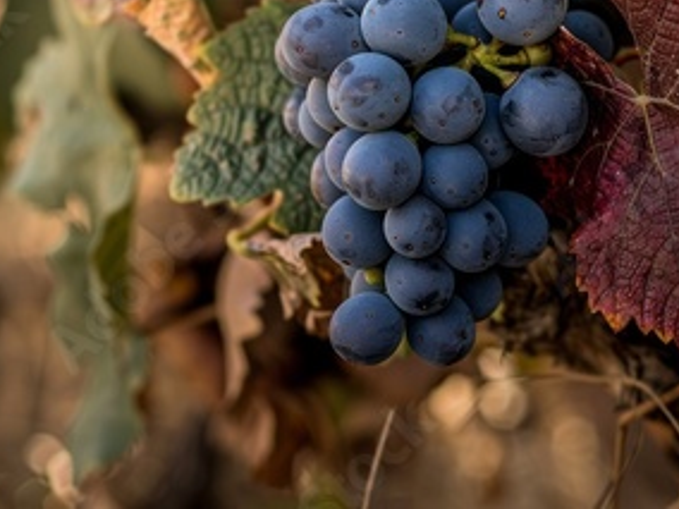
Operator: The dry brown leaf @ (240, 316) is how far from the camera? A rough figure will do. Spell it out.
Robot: nineteen inches
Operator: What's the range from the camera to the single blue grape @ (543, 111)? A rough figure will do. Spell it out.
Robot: thirteen inches
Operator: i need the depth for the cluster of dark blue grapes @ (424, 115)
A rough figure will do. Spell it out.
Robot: thirteen inches
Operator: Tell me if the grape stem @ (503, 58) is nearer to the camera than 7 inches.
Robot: nope
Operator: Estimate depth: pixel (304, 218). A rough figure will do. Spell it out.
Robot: sixteen inches
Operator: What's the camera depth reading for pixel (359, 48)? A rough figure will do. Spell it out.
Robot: fourteen inches
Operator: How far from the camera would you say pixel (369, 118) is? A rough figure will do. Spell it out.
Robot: thirteen inches
